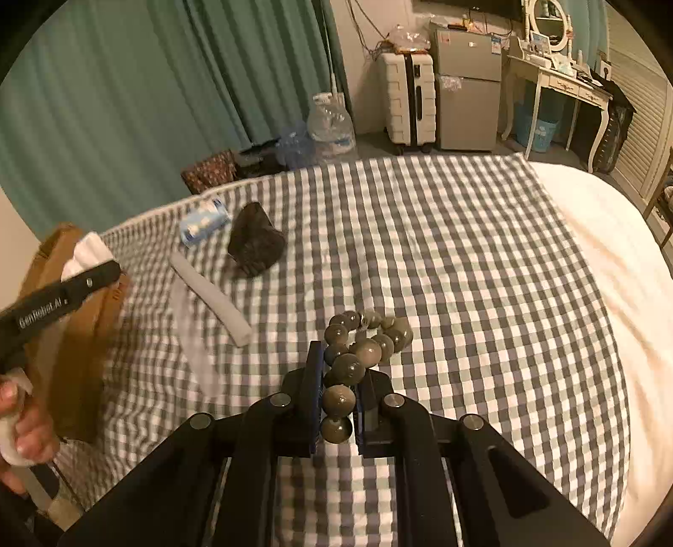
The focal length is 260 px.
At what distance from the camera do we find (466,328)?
193mm

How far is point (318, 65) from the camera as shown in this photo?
133.5cm

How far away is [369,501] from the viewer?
0.13 meters

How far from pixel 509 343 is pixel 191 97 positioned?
187.2 centimetres

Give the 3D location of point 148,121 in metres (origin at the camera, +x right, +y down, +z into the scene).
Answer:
(-0.947, -0.779, 0.889)

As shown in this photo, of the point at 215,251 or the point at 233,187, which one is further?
the point at 233,187

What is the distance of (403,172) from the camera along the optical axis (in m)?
0.30

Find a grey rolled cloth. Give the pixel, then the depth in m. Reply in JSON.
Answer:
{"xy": [213, 294], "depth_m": 0.258}

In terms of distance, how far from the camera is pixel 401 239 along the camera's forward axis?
25.5cm

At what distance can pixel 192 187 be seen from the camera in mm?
1361

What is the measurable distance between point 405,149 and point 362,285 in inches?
57.34

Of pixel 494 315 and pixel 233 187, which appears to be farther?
pixel 233 187

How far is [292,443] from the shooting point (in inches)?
2.42

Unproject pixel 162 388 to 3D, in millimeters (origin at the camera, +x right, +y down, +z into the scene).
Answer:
(-186, 120, 211)

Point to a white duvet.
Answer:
[610,251]

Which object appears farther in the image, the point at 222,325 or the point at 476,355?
the point at 222,325

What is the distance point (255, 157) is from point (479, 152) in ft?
4.97

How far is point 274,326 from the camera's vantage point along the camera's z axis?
229 millimetres

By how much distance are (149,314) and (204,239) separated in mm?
124
